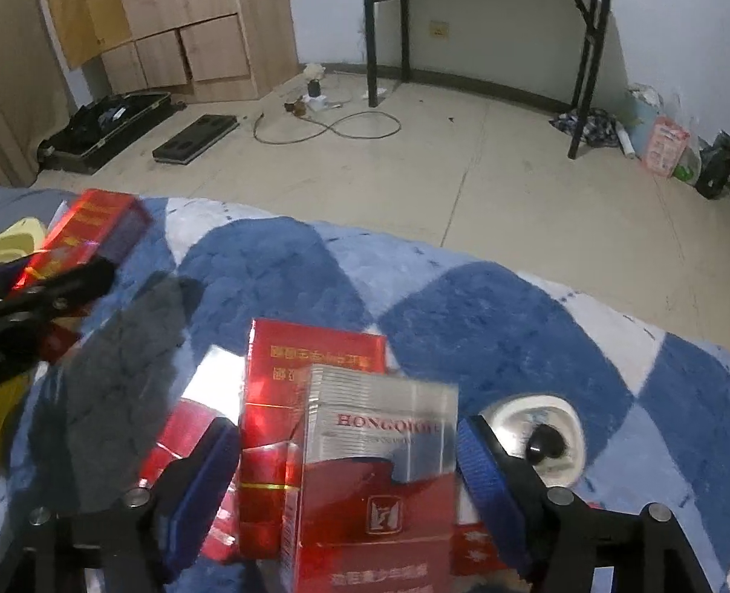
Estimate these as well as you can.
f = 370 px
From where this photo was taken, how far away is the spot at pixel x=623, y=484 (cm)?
13.0 centimeters
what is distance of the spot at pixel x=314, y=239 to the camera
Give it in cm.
23.4 centimeters
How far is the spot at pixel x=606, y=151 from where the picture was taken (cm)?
131.6 centimeters
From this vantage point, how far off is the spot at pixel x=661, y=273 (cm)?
89.5 centimeters
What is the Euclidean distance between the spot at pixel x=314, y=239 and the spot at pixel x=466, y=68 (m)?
1.786 meters
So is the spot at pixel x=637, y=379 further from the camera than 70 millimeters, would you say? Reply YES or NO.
YES
